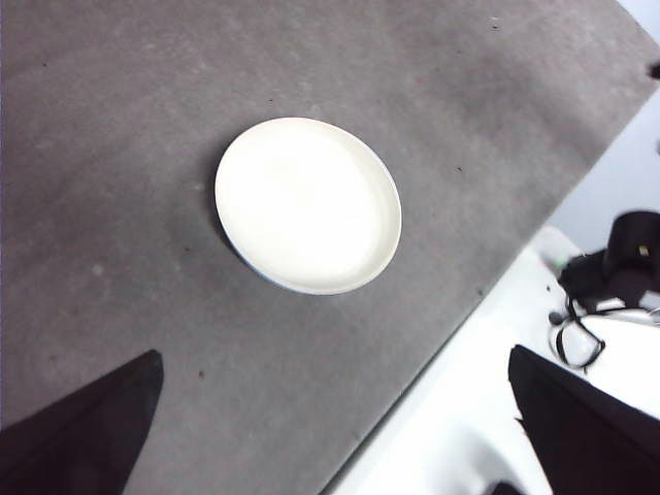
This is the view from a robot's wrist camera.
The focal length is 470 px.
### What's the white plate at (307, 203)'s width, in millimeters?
My estimate is 198 millimeters.

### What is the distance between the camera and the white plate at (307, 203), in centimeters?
It's about 51.1 centimeters away.

